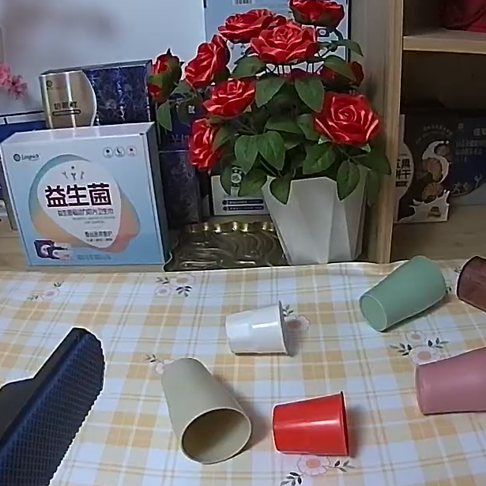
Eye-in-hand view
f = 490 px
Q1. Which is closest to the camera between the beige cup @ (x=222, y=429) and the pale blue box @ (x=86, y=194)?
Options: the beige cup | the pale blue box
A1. the beige cup

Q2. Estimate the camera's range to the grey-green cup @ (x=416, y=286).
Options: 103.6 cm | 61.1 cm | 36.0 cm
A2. 61.1 cm

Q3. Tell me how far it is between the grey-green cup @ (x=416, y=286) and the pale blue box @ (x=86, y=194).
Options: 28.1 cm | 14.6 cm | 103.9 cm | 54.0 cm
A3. 54.0 cm

